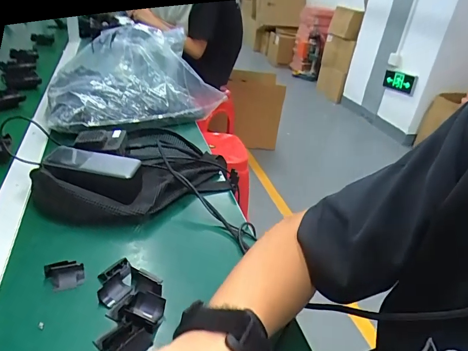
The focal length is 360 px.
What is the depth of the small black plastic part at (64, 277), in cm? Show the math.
Opposite edges: (44, 275), (84, 275)
True size ≈ 4.4 cm
Size in pixels = 84 - 44 = 40 px
Depth = focal length · true size / size in pixels = 360 · 4.4 / 40 = 39.6 cm
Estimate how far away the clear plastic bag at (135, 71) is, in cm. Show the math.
Opposite edges: (45, 114), (226, 96)
True size ≈ 40.6 cm
Size in pixels = √((226 - 45)² + (114 - 96)²) = 182 px
Depth = focal length · true size / size in pixels = 360 · 40.6 / 182 = 80.3 cm
